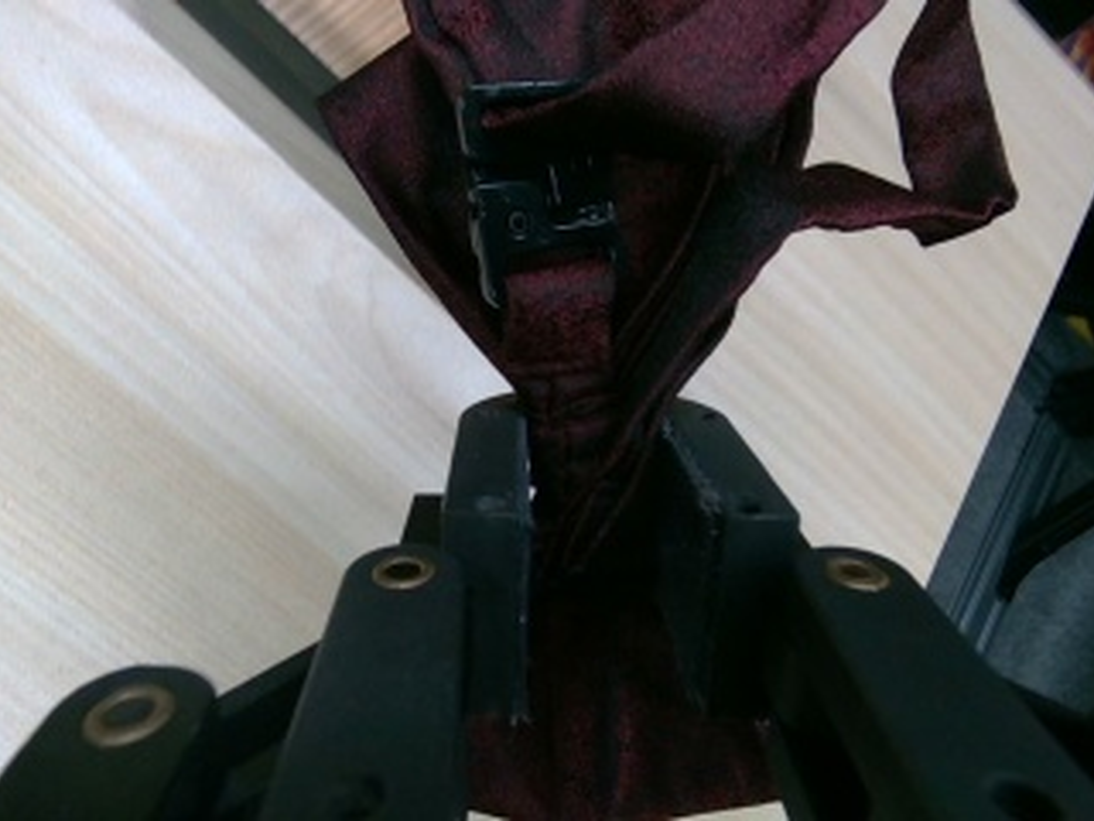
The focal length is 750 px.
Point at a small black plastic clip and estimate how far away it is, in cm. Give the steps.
Pixel: (541, 203)
Opposite edges: (469, 199), (605, 179)
Size in pixels = √((605 − 469)² + (199 − 179)²) = 137 px
True size ≈ 1.7 cm
Distance = focal length × true size ÷ size in pixels = 750 × 1.7 ÷ 137 = 9.3 cm
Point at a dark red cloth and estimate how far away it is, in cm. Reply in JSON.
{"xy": [695, 70], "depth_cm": 8.3}
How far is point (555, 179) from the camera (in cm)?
9.1
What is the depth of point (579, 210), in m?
0.092
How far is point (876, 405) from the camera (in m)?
0.279
